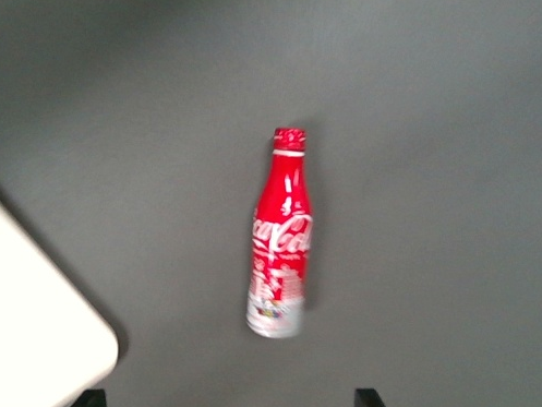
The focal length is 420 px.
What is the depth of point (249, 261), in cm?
40.3
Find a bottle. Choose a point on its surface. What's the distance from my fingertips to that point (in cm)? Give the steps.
Where the fingertips would meet: pixel (226, 397), depth: about 15.5 cm
Bottle: pixel (282, 222), depth: about 34.9 cm
Forward = object depth - fingertip depth = 34.9 - 15.5 = 19.4 cm
Right of the fingertips: about 3.5 cm
Down from the fingertips: about -7.9 cm
Total distance = sqrt(forward^2 + right^2 + down^2) = sqrt(19.4^2 + 3.5^2 + (-7.9)^2) = 21.2 cm
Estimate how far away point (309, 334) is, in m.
0.427
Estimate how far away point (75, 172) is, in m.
0.372
